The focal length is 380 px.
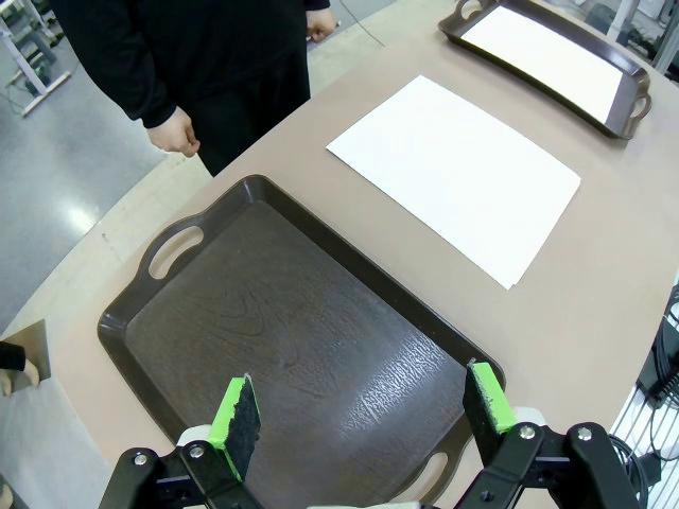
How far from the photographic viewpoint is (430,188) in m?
0.473

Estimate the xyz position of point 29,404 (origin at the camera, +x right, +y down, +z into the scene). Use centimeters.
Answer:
(-133.5, 63.1, 117.7)

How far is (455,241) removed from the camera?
17.40 inches

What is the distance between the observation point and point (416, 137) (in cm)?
50.7

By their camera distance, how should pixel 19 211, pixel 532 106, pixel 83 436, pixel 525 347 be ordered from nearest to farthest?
1. pixel 525 347
2. pixel 532 106
3. pixel 83 436
4. pixel 19 211

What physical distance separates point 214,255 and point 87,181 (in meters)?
1.662

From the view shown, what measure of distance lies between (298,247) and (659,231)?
1.731 ft

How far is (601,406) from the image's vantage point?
0.348 m

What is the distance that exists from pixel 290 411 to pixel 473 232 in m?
0.294

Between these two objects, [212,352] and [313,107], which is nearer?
[212,352]

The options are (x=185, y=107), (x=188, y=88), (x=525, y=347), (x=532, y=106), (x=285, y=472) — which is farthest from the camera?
(x=185, y=107)

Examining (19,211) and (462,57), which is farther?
(19,211)

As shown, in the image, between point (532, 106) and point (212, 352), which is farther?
point (532, 106)

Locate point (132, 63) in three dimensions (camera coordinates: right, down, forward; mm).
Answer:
(-300, -283, 450)

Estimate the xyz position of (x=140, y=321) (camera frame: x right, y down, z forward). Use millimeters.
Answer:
(-241, 77, 420)

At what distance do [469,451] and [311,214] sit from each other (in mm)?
313

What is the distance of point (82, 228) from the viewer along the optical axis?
4.956 feet

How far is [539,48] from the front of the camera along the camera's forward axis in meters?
0.584

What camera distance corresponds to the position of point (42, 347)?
1.283 m

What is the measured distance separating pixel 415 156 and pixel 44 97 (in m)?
2.870

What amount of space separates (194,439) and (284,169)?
43.7 cm

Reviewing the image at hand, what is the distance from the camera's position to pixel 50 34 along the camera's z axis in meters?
2.381

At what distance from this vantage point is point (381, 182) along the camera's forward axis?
47.9cm
